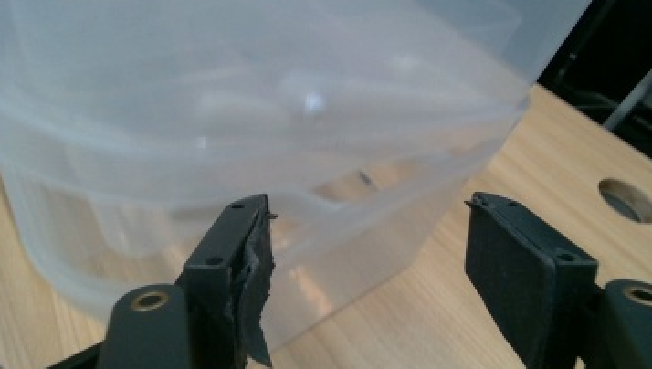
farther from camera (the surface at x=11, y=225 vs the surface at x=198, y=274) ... the surface at x=11, y=225
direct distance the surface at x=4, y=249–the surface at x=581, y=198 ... 38.5 cm
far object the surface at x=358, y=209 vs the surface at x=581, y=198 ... the surface at x=581, y=198
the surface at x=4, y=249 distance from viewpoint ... 20.5 cm
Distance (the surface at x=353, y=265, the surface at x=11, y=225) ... 18.4 cm
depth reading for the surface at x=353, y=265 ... 17.8 cm
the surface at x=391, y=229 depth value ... 17.4 cm
